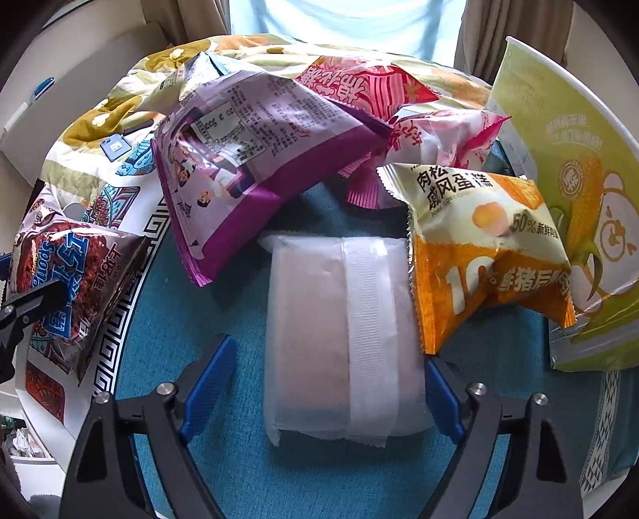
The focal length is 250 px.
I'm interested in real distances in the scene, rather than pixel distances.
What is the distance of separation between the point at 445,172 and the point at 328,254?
63mm

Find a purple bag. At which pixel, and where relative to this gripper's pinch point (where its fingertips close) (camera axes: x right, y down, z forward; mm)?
[247,159], offset (-34, -86, -31)

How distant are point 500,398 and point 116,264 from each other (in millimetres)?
207

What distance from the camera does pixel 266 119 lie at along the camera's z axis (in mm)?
96

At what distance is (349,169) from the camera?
0.126 metres

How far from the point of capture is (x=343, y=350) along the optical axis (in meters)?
0.084

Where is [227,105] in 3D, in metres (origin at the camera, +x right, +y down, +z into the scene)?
(-0.046, -0.081, 0.093)

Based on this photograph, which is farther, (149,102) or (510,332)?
(149,102)

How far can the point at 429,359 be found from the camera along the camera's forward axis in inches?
3.24

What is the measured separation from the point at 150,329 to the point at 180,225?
6.6cm

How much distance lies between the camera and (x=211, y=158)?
0.094 meters

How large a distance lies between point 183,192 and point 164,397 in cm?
8.5

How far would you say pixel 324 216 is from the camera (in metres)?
0.132

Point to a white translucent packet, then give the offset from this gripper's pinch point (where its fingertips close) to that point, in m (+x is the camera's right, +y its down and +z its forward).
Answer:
(343, 343), offset (0.007, -0.011, -0.044)

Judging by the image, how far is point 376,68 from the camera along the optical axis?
4.41 inches

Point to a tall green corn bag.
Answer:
(570, 191)

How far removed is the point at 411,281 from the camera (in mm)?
91

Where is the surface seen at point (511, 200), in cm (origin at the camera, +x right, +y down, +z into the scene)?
(7.7, -2.9, 7.4)

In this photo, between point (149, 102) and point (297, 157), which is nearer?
point (297, 157)

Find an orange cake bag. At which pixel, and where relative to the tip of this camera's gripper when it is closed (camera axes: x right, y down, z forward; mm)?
[483,255], offset (59, -42, -54)
